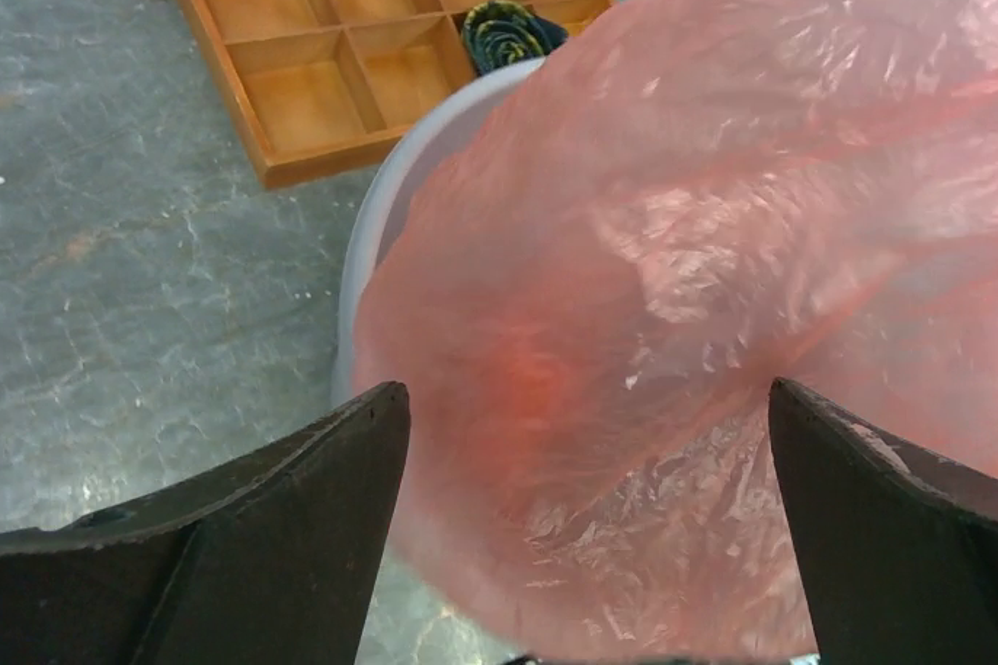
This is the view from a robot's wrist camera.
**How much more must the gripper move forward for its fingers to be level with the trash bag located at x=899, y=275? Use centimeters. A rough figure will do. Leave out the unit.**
2

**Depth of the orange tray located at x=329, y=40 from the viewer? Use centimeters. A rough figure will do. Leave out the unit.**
46

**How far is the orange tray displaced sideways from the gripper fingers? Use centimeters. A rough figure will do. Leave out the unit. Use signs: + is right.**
-19

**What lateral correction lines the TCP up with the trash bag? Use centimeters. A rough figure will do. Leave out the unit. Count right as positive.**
+7

